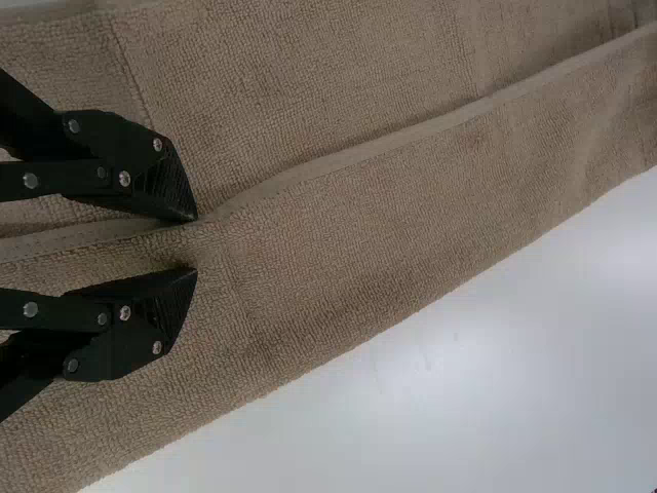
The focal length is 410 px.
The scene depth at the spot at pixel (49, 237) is 160 millimetres.
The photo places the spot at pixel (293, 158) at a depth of 222 millimetres.
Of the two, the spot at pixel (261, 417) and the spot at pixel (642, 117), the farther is the spot at pixel (642, 117).
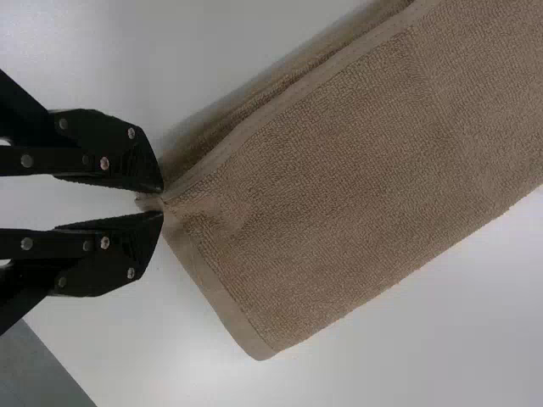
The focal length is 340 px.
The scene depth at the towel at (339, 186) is 221 millimetres.
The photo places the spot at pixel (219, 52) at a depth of 193 millimetres.
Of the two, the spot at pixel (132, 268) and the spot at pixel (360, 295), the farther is the spot at pixel (360, 295).
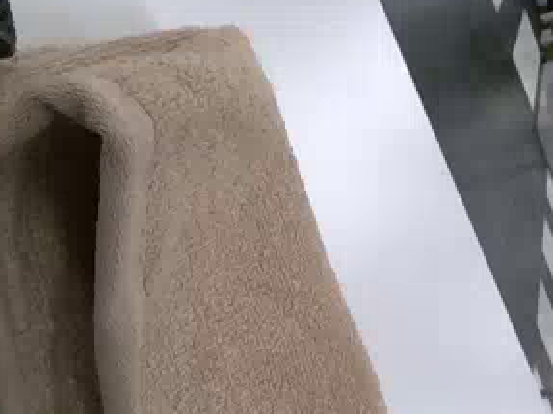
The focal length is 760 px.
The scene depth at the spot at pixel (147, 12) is 318 millimetres.
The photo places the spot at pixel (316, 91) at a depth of 444 millimetres.
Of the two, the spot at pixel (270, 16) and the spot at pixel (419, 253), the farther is the spot at pixel (419, 253).
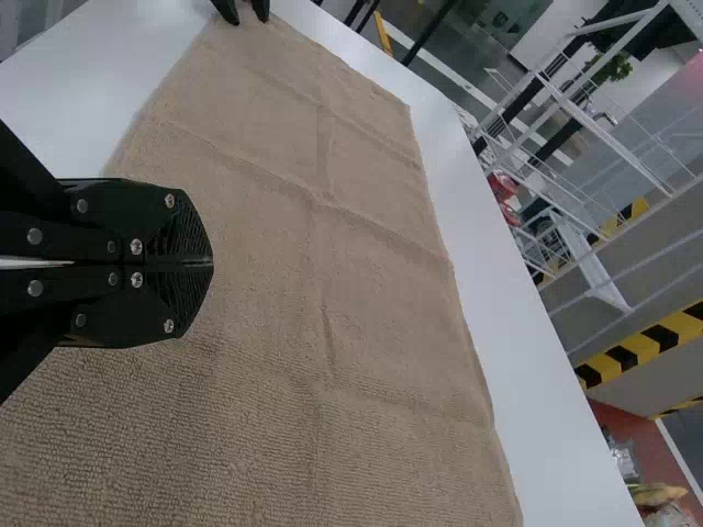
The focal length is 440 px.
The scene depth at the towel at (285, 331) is 287 millimetres.
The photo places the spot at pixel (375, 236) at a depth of 426 millimetres.
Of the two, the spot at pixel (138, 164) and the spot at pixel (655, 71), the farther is the spot at pixel (655, 71).
